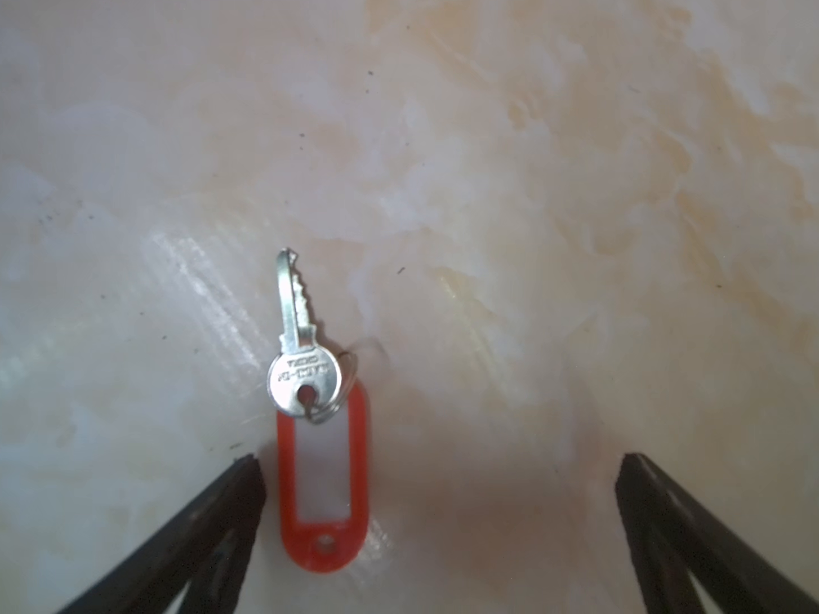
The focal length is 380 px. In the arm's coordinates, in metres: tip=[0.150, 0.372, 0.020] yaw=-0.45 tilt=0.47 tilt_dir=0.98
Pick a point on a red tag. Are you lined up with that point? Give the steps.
Red tag: at (324, 544)
Spot straight below the gripper: (433, 459)
Gap right in the picture ~ -0.029 m
Gap up in the picture ~ -0.020 m
Picture right, in the arm's axes = (cos(yaw), sin(yaw)) = (cos(-0.45), sin(-0.45)) = (0.900, -0.435)
Picture up, in the arm's axes = (-sin(yaw), cos(yaw)) = (0.435, 0.900)
Move = gap right * picture right + gap up * picture up = -0.029 * (0.900, -0.435) + (-0.020) * (0.435, 0.900) = (-0.035, -0.005) m
New position = tip + move = (0.150, 0.372) + (-0.035, -0.005) = (0.115, 0.367) m
Distance to move = sqrt((-0.035)**2 + (-0.005)**2) = 0.035 m
Lined up (within 0.02 m)? 0.035 >= 0.02, so no
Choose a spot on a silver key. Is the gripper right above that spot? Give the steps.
Silver key: at (305, 370)
Spot straight below the gripper: (433, 459)
Gap right in the picture ~ -0.034 m
Gap up in the picture ~ 0.024 m
Picture right, in the arm's axes = (cos(yaw), sin(yaw)) = (cos(-0.45), sin(-0.45)) = (0.900, -0.435)
Picture up, in the arm's axes = (-sin(yaw), cos(yaw)) = (0.435, 0.900)
Move = gap right * picture right + gap up * picture up = -0.034 * (0.900, -0.435) + 0.024 * (0.435, 0.900) = (-0.020, 0.036) m
New position = tip + move = (0.150, 0.372) + (-0.020, 0.036) = (0.130, 0.408) m
Distance to move = sqrt((-0.020)**2 + 0.036**2) = 0.041 m
Lined up (within 0.02 m)? 0.041 >= 0.02, so no
